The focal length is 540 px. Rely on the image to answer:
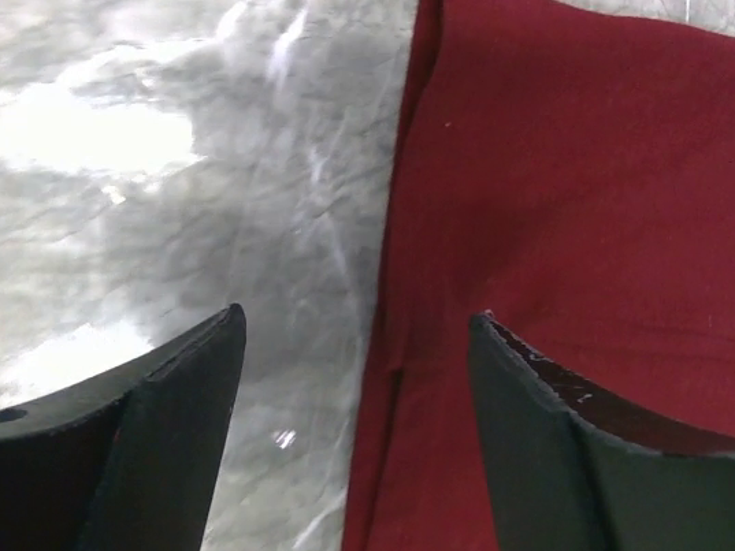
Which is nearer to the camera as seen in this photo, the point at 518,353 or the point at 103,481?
the point at 103,481

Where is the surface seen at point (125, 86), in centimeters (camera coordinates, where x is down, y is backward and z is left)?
(-5.0, -14.0, 6.4)

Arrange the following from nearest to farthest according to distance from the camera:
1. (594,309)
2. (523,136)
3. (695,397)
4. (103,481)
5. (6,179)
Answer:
(103,481), (6,179), (523,136), (594,309), (695,397)

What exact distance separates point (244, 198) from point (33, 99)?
0.191ft

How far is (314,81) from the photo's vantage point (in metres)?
0.150

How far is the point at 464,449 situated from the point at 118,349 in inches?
4.63

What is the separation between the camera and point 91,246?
148mm

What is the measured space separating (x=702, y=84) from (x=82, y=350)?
0.691 feet

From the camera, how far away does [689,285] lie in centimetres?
19.0

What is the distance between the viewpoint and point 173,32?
0.139 meters

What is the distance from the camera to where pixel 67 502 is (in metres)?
0.067

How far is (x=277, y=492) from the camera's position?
18.0 cm

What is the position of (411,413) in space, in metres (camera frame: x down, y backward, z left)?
(0.046, -0.180, -0.015)

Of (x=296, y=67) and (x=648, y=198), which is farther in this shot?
(x=648, y=198)

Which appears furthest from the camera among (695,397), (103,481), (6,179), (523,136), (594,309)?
(695,397)

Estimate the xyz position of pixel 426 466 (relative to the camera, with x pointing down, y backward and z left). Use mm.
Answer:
(66, -186, -20)

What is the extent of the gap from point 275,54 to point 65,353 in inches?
4.09

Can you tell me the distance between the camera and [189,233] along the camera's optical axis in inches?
6.03

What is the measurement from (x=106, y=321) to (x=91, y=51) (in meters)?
0.073

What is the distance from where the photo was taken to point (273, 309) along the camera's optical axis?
0.164 m

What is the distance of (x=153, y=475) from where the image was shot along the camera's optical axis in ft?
0.304

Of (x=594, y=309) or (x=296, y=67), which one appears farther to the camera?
(x=594, y=309)

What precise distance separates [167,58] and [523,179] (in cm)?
10.8
